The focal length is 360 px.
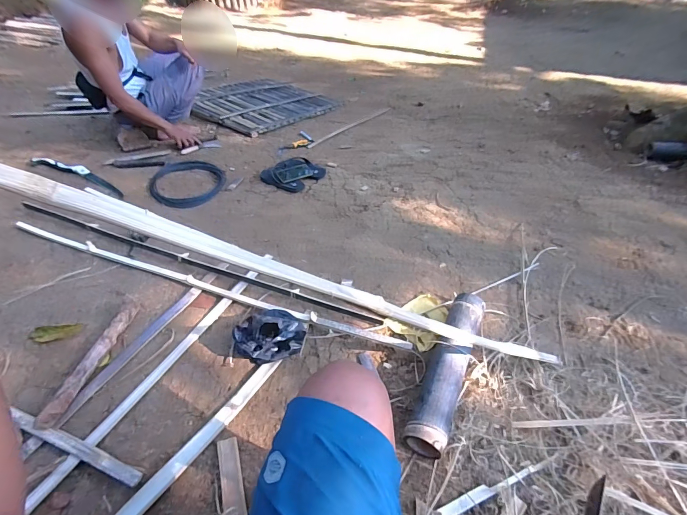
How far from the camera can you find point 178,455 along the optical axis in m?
0.82

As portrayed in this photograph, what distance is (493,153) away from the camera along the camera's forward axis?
84.39 inches

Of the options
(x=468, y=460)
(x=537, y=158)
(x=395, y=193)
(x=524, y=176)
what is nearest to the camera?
(x=468, y=460)

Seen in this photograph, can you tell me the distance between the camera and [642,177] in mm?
2060

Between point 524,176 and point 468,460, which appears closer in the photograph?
point 468,460

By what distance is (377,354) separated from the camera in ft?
3.39

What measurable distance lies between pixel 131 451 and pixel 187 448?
133 millimetres

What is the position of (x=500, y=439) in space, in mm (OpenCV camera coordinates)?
(382, 444, 868)

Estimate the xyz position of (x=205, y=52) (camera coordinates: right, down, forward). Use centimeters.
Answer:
(-66.1, -98.8, 171.6)

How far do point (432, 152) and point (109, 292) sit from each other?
1.73 metres

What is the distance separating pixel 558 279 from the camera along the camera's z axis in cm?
128.7

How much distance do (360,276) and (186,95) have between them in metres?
1.45

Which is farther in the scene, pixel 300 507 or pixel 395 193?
pixel 395 193

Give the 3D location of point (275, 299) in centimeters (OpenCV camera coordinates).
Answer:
(-22.3, 13.9, 117.8)

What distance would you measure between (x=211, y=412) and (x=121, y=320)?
0.41m

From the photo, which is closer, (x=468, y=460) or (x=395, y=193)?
(x=468, y=460)

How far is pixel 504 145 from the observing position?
7.446ft

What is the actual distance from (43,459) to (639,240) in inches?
83.88

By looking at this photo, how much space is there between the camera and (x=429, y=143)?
7.151 feet

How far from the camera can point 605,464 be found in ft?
2.64

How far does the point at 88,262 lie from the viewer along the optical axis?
1.28 metres

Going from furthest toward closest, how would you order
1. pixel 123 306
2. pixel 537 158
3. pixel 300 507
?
pixel 537 158 → pixel 123 306 → pixel 300 507

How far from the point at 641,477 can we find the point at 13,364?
157.1cm
